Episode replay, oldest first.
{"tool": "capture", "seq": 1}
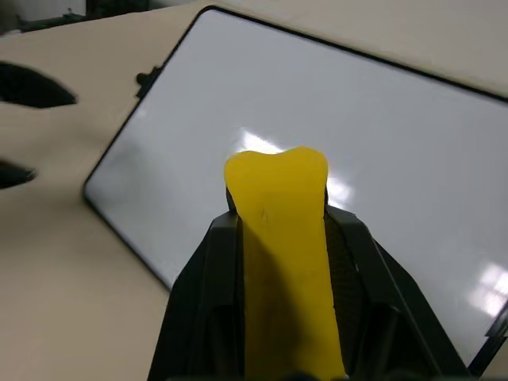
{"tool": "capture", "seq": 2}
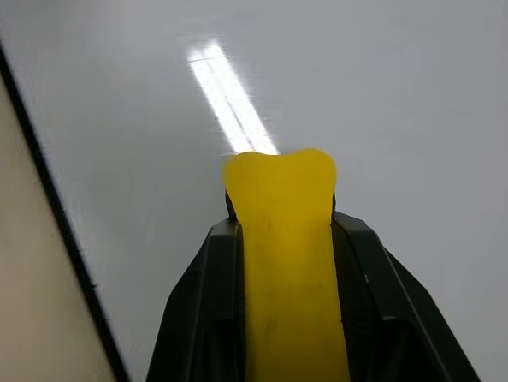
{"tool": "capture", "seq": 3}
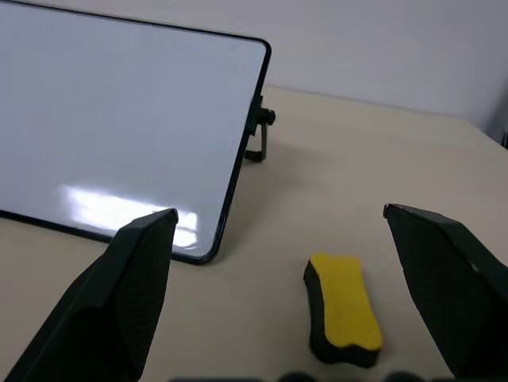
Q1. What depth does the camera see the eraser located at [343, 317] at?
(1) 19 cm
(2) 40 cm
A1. (1) 19 cm

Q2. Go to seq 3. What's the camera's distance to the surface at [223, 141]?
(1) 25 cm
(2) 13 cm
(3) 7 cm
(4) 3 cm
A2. (1) 25 cm

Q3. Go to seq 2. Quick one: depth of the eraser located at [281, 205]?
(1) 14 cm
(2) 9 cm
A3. (2) 9 cm

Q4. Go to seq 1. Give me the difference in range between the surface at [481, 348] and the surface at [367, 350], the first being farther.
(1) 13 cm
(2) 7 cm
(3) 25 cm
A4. (2) 7 cm

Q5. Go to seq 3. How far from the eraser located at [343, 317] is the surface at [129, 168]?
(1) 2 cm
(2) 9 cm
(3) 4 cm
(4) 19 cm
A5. (4) 19 cm

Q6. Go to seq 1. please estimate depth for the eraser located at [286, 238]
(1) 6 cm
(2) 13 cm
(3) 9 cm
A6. (3) 9 cm

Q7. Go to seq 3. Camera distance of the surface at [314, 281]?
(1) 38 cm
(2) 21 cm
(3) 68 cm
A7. (2) 21 cm

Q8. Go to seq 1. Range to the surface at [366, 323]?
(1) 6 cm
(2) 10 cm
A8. (1) 6 cm

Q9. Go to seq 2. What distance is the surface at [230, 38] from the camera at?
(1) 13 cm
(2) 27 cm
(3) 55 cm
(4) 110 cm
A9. (1) 13 cm

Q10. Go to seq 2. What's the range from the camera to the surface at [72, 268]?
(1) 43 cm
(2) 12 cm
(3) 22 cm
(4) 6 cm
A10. (2) 12 cm

